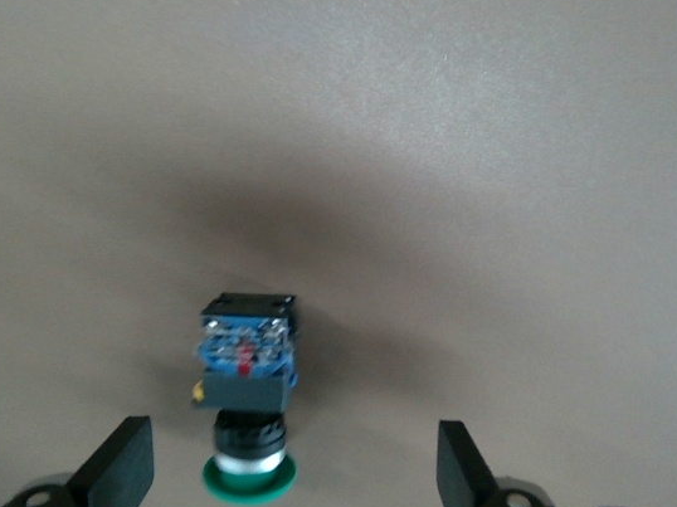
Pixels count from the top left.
How far is the counter at <492, 140> away from the point at <403, 127>? Use inches.
About 1.4in
Find the depth of the point at <425, 282>. Use inches.
About 7.9in
What's the distance to the point at <54, 190> from the camera position? Use inches.
About 7.6in
what's the real distance the point at <542, 205> to the point at <81, 150>
Use inches.
About 7.2in
Please verify whether the lens is less than 3in from the counter at <492, 140>. Yes or no?
No
What's the depth of the point at <57, 300> in this frame? Use inches.
About 8.1in
If I'm looking through this camera, how far away is the point at <403, 127>? Use inches.
About 7.3in
